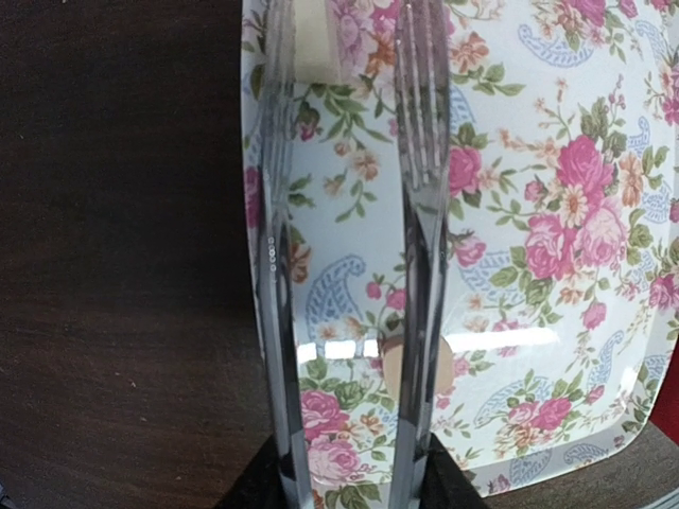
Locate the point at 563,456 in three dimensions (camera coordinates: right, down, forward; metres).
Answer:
(0.123, 0.109, 0.158)

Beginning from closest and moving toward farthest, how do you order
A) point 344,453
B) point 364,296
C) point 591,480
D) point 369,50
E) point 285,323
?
point 285,323, point 369,50, point 364,296, point 344,453, point 591,480

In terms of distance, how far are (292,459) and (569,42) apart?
0.567 feet

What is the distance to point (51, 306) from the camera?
12.4 cm

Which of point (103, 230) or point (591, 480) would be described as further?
point (591, 480)

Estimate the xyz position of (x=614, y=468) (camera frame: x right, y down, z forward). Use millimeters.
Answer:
(202, 154, 188)

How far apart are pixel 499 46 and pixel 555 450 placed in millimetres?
205

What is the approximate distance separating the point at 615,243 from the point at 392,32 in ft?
0.431

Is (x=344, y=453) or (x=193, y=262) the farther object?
(x=344, y=453)

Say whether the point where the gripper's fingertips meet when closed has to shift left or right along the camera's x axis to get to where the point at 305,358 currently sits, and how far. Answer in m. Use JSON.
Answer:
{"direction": "left", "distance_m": 0.018}

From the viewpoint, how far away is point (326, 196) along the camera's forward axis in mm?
119

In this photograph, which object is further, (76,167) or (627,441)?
(627,441)

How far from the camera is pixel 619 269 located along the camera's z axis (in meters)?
0.136

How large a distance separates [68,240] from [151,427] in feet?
0.313

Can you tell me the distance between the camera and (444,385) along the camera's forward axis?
0.423 feet

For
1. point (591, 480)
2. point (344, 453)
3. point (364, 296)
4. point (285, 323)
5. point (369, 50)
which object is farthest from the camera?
point (591, 480)

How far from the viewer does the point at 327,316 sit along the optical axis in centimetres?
13.1

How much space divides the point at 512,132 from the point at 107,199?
156mm

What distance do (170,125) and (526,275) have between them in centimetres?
14.7

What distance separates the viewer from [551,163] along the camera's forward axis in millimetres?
121

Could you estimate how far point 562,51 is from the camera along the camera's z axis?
109 millimetres

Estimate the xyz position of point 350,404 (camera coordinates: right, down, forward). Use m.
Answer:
(0.001, 0.058, 0.142)

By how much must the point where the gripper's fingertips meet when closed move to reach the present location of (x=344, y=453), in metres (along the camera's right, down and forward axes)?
(-0.003, 0.034, 0.057)

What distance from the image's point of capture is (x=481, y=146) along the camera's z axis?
0.386 ft

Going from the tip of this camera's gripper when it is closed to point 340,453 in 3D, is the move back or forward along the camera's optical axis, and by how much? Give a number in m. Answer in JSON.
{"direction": "forward", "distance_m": 0.057}

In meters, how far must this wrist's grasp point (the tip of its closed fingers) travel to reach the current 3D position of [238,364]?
0.064

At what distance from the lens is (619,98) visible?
11.5cm
